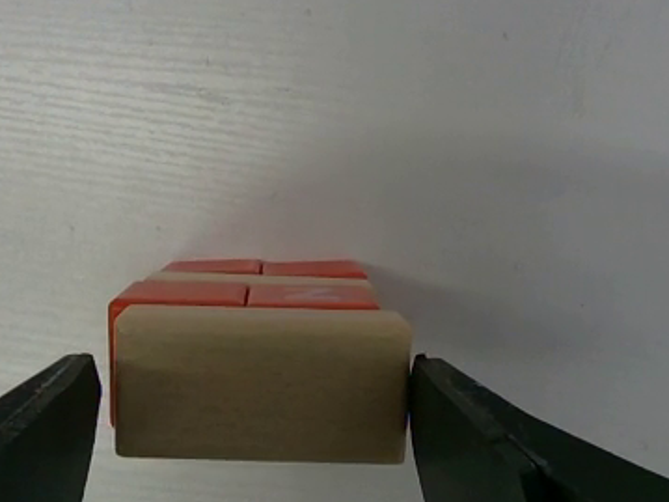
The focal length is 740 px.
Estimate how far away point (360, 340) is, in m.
0.141
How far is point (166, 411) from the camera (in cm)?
14.4
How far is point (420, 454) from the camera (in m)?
0.139
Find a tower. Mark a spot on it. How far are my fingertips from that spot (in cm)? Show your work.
Where the fingertips would meet: at (248, 372), depth ≈ 14.9 cm
Tower: at (256, 366), depth ≈ 14.2 cm
Forward = object depth - fingertip depth = 14.2 - 14.9 = -0.7 cm
Right of the fingertips ≈ 0.1 cm
Down from the fingertips ≈ -0.2 cm
Straight-line distance = √(forward² + right² + down²) = √((-0.7)² + 0.1² + (-0.2)²) = 0.7 cm
